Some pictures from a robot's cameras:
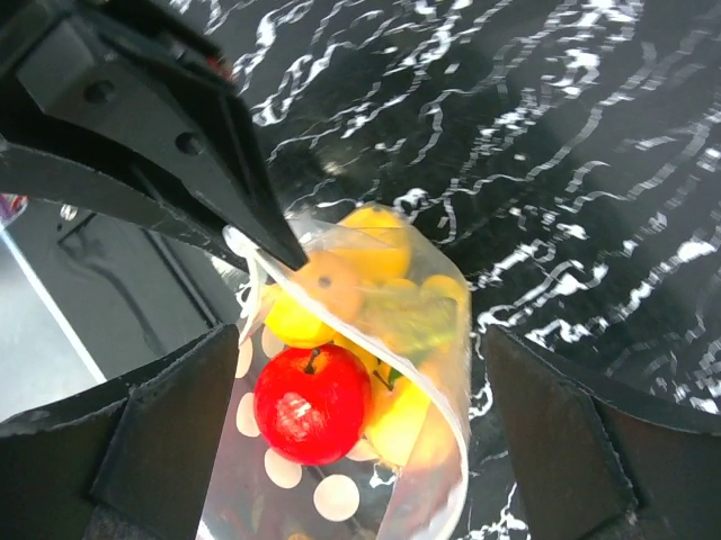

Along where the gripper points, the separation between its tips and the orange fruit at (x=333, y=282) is 5.5 centimetres.
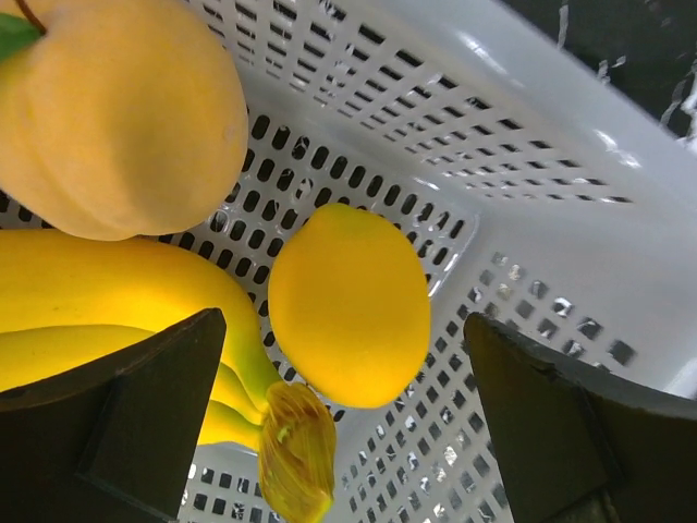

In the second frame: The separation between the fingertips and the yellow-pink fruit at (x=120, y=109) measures 9.2 centimetres.
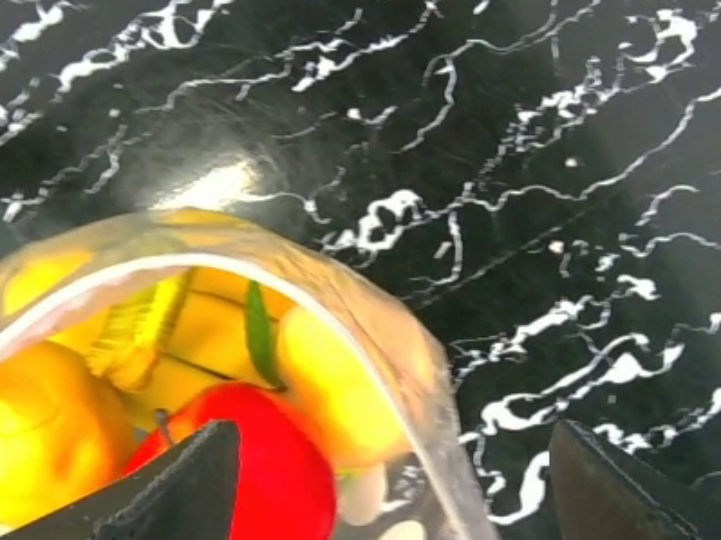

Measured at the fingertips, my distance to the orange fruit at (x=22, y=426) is 13.9 centimetres.
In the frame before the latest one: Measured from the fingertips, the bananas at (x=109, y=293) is 9.1 centimetres away.
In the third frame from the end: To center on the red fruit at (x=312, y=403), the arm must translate left.
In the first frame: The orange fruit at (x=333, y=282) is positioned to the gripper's left.
